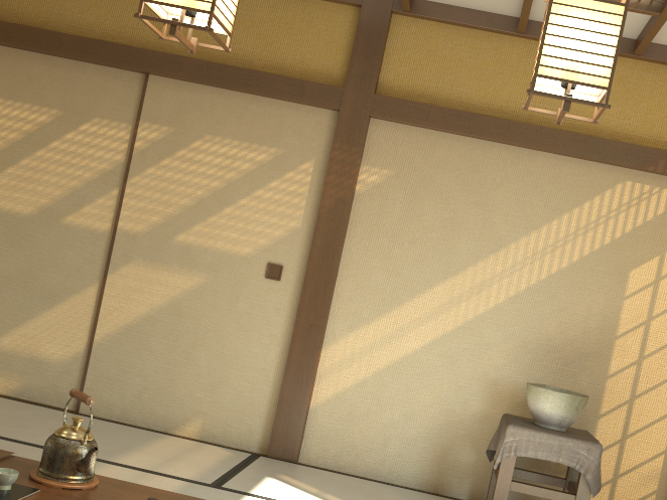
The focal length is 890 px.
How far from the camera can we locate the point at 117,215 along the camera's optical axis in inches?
232

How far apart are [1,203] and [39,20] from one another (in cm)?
121

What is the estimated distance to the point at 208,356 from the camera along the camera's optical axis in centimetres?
575

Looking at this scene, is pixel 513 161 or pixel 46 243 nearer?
pixel 513 161

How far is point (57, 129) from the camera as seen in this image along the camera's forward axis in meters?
6.00

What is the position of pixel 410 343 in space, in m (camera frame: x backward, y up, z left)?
(-5.57, -0.59, -0.48)

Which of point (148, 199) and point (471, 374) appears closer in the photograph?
point (471, 374)

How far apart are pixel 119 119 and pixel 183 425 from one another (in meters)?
2.02

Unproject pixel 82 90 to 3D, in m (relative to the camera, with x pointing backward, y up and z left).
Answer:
(-6.00, 1.03, 1.62)

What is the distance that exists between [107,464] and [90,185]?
2045 mm

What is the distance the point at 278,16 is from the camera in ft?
19.1

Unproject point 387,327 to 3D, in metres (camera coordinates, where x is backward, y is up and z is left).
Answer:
(-5.59, -0.49, -0.34)

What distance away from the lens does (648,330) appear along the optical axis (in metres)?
5.37

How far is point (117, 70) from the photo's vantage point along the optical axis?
597 cm

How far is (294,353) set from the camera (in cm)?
559

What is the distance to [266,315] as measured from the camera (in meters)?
5.71

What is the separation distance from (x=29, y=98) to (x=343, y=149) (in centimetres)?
211

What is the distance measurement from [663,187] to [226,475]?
3125 millimetres

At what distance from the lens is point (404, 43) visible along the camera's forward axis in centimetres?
569

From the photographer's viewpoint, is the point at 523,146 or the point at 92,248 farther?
the point at 92,248

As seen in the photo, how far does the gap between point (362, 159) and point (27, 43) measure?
2.28m
